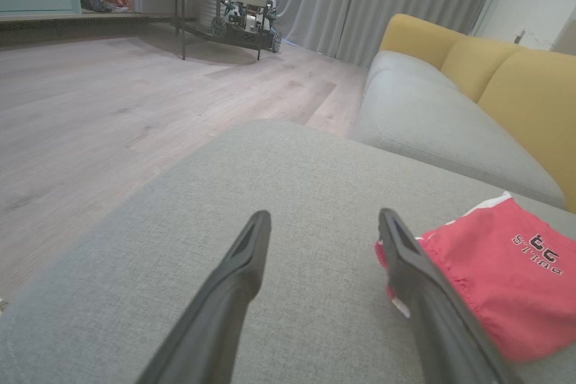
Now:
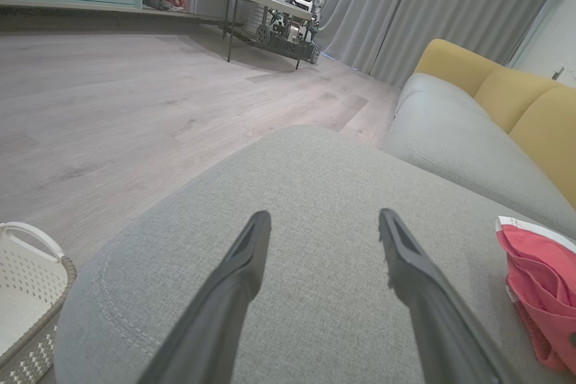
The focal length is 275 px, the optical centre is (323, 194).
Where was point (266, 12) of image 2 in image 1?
[219, 2]
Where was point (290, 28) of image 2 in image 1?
[246, 18]
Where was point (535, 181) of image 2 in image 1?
[507, 148]
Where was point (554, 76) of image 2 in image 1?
[516, 39]
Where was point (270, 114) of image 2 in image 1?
[234, 110]
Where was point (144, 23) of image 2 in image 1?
[87, 29]
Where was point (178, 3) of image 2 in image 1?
[121, 3]
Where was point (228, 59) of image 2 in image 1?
[183, 57]
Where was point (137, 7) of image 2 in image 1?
[76, 12]
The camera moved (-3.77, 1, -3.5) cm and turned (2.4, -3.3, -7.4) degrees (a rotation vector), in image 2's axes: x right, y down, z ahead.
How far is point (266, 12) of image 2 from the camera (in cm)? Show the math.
In image 1: (219, 2)
Lens distortion: small
With the camera's turn undone = (219, 2) rotated by (-2.4, 3.3, 7.4) degrees = (263, 12)
Shift in x = 263 - 266 = -3 px, too small to triangulate
Depth ~ 277.2 cm
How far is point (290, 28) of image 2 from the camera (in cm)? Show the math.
In image 1: (246, 18)
Lens distortion: small
With the camera's turn undone = (246, 18) rotated by (-2.4, 3.3, 7.4) degrees = (286, 29)
Shift in x = 286 - 290 = -4 px, too small to triangulate
Depth ~ 274.8 cm
